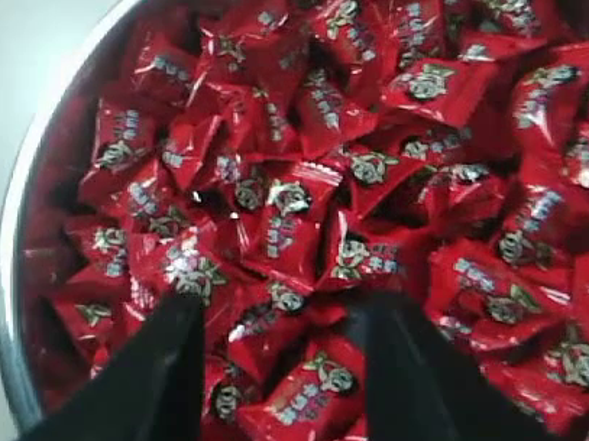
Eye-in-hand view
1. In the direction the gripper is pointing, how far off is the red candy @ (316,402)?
about 64 mm
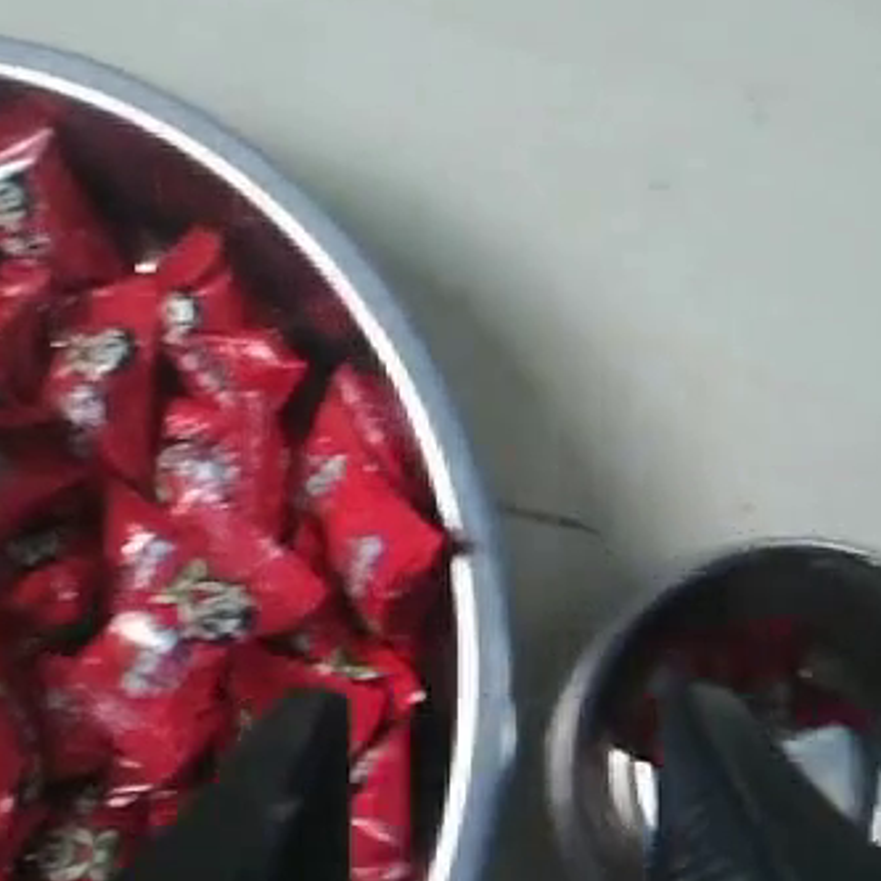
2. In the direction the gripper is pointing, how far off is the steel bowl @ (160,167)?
about 143 mm
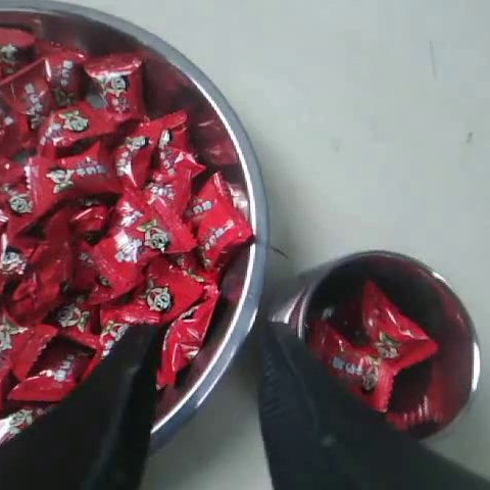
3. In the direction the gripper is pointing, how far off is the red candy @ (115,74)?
about 172 mm
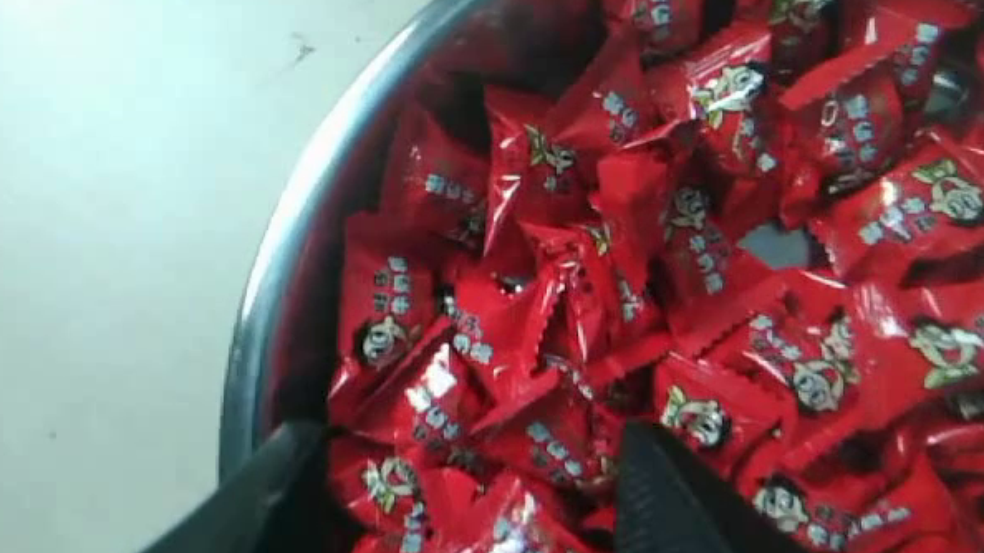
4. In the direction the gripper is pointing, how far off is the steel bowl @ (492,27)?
about 85 mm
